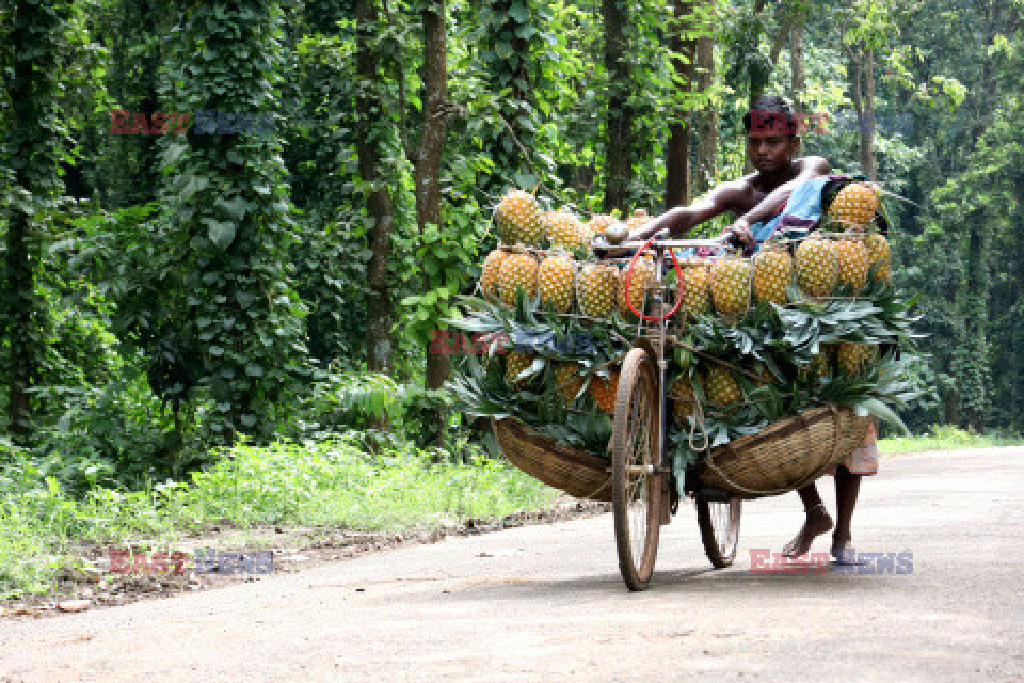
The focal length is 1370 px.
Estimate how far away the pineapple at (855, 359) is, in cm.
687.9
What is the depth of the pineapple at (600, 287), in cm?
716.4
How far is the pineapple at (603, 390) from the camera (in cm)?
713.3
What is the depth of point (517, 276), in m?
7.309
